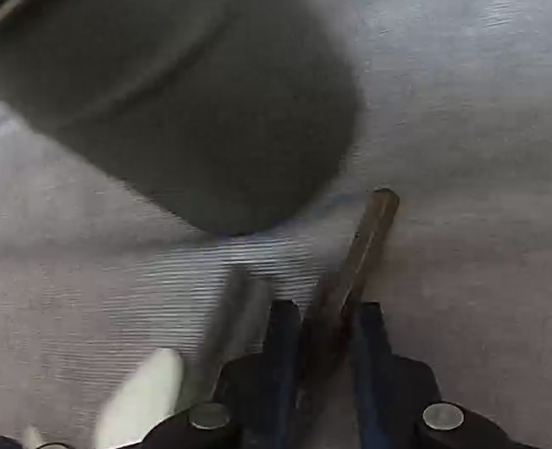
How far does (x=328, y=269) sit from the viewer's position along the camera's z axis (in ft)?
0.457

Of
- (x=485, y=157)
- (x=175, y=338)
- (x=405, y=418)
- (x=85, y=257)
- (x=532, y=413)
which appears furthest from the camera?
(x=85, y=257)

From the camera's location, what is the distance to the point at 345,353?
128 mm

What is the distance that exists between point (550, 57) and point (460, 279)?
0.070m

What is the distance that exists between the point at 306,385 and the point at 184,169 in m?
0.061

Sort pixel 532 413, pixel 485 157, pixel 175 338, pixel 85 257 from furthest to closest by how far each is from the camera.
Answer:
pixel 85 257
pixel 175 338
pixel 485 157
pixel 532 413

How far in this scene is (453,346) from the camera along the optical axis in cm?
11.8

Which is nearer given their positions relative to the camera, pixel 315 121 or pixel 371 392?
pixel 371 392

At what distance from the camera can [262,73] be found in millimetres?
113

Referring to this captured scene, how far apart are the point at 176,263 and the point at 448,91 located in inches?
3.89

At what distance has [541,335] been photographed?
0.109 metres

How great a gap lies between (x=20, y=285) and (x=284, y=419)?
157 millimetres

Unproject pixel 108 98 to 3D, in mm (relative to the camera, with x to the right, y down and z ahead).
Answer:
(-33, -24, 95)

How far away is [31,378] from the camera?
0.590 feet

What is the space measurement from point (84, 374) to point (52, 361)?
1.9 centimetres

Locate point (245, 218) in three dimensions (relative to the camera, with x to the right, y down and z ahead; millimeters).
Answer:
(-9, -2, 145)

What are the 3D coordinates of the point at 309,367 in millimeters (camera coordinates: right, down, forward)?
(8, 36, 129)

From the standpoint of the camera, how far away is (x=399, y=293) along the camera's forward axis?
0.421 ft

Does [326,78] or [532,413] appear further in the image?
[326,78]

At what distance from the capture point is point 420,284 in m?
0.127

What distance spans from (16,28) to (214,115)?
4.8 centimetres

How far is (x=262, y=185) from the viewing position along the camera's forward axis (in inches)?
5.32
